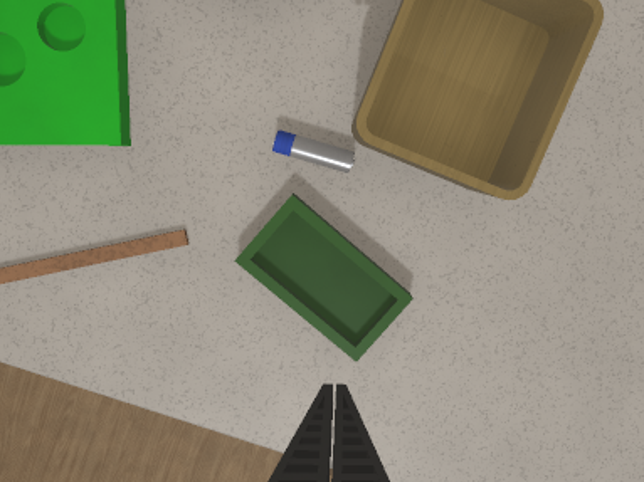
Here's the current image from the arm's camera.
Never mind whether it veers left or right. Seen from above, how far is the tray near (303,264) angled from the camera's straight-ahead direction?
54°
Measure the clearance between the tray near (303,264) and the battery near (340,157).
2 cm
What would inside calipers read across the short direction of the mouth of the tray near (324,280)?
4 cm
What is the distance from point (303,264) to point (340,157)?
7 cm
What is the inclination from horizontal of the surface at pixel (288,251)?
0°
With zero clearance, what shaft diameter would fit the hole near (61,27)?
3 cm
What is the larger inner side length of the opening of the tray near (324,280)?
9 cm
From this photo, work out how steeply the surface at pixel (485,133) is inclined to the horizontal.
0°
